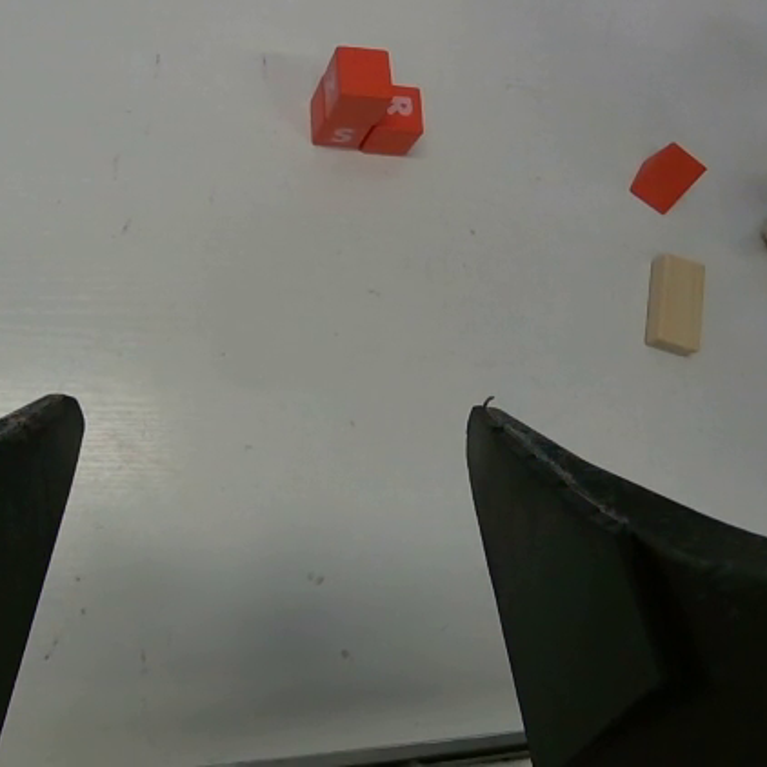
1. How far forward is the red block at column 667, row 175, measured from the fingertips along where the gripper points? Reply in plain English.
Measured along the approach axis, the fingertips are short of the red block at column 667, row 175 by 0.293 m.
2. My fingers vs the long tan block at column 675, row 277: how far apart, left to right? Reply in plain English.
The sideways correction needed to align the end effector with the long tan block at column 675, row 277 is 0.241 m right.
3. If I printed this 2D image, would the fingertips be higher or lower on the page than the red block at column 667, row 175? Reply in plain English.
The fingertips are lower in the 2D image.
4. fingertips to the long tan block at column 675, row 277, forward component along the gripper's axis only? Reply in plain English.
For the fingertips to be even with the long tan block at column 675, row 277, the arm must advance 0.233 m.
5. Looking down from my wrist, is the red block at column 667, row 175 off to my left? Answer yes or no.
no
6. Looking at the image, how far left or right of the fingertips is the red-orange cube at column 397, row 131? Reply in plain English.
The side-to-side move that centers the gripper on the red-orange cube at column 397, row 131 is 0.060 m right.
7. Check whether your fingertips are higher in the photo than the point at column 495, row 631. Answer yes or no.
Yes.
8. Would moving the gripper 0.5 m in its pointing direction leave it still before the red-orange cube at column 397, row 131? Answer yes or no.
no
